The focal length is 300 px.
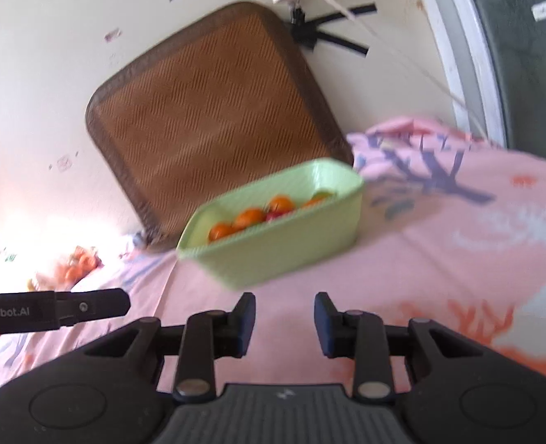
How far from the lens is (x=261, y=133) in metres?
0.485

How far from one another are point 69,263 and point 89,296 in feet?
1.451

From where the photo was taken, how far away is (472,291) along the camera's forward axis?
6.23 inches

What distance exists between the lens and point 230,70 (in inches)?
17.65

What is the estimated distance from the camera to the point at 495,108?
0.385 metres

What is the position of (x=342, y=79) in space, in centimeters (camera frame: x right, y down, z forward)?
(11.9, -24.7, 47.9)

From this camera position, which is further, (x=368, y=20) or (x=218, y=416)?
(x=368, y=20)

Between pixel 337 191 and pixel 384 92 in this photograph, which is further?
pixel 384 92

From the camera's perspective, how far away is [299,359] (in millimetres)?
171

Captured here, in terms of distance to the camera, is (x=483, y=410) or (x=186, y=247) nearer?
(x=483, y=410)

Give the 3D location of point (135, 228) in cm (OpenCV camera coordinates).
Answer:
(-27.0, 1.2, 56.0)

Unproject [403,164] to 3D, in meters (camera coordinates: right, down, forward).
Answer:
(0.184, -0.081, 0.400)

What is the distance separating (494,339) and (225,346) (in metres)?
0.139

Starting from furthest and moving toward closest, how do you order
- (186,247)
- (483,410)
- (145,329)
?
(186,247) > (145,329) > (483,410)

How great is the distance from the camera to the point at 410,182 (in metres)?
0.341

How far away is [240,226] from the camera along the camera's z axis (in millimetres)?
326

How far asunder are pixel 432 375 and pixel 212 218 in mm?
342

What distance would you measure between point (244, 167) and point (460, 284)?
0.400m

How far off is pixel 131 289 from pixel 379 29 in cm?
57.4

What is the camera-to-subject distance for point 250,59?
1.453 feet

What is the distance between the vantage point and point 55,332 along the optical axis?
0.312 metres

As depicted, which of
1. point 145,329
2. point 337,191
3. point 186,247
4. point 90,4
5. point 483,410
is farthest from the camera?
point 90,4

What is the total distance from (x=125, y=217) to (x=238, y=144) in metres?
0.267
